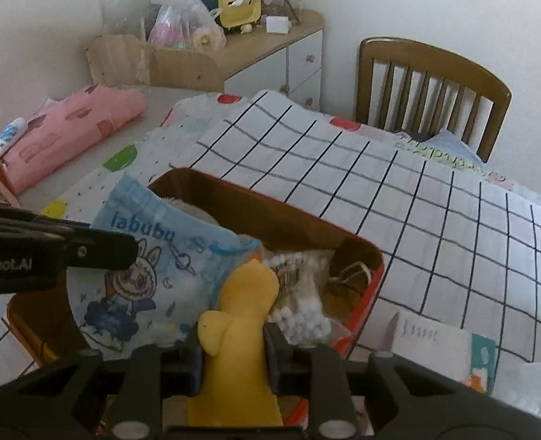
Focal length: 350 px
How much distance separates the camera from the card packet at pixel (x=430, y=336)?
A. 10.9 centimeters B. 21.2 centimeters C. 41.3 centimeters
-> B. 21.2 centimeters
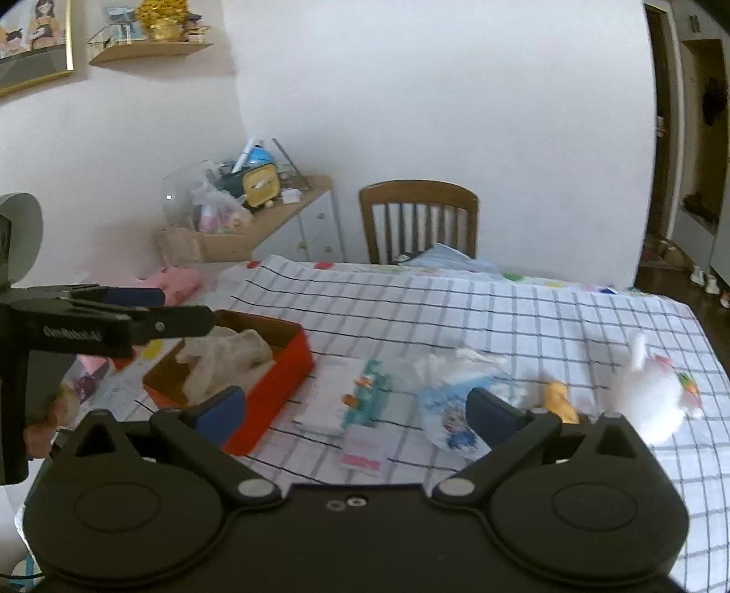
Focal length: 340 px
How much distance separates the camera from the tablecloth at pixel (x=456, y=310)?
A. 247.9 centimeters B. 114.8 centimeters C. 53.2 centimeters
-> C. 53.2 centimeters
